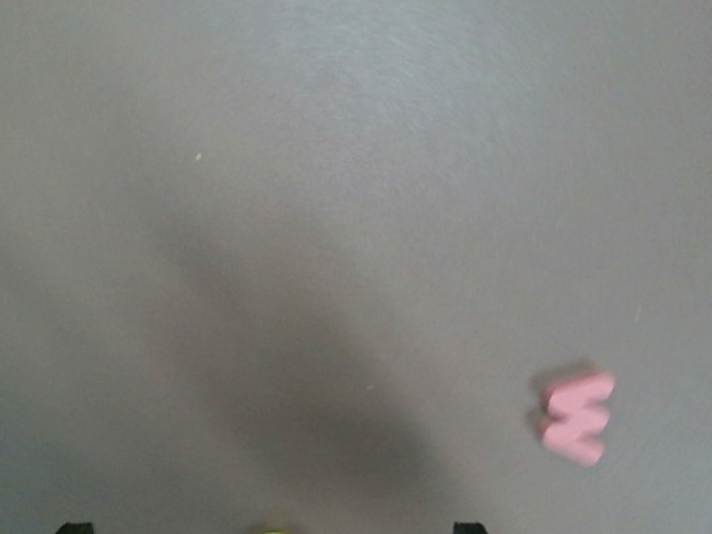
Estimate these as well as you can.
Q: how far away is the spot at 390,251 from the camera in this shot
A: approx. 22.4 centimetres
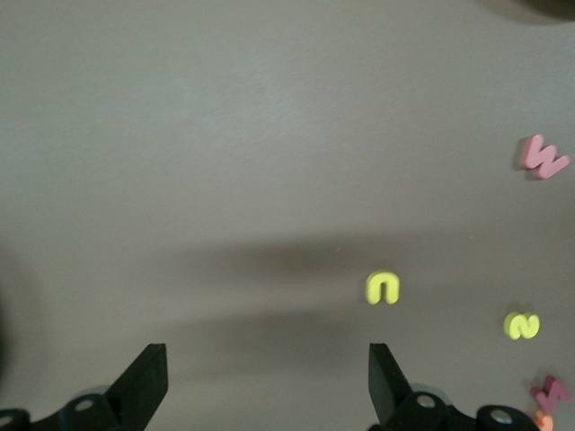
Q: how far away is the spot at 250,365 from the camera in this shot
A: approx. 27.4 centimetres
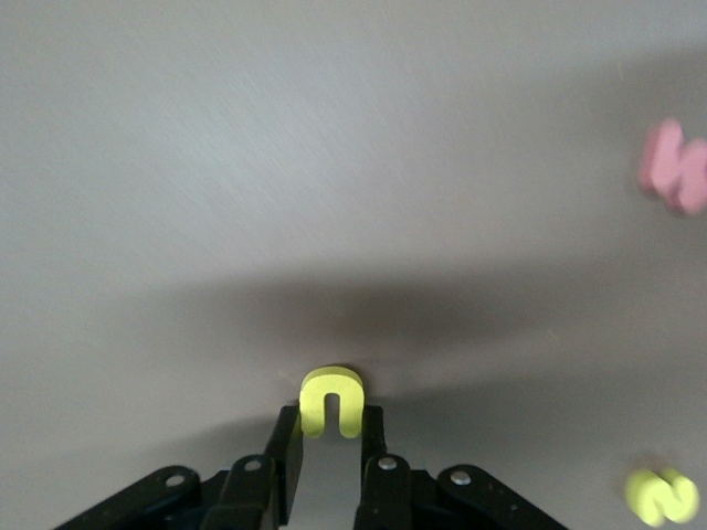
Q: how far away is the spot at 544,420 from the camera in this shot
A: approx. 17.3 centimetres
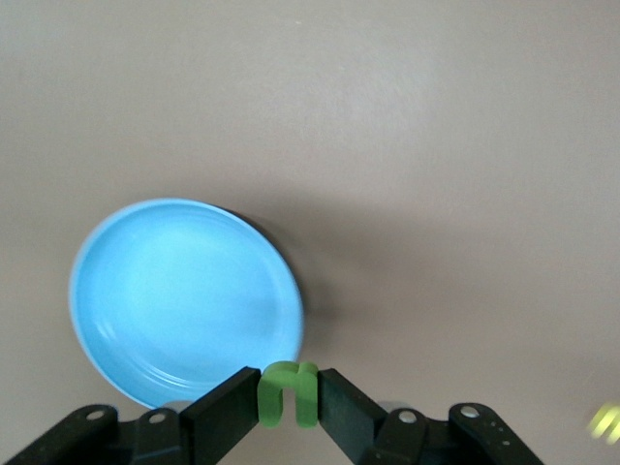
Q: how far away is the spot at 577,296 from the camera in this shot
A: approx. 31.0 centimetres
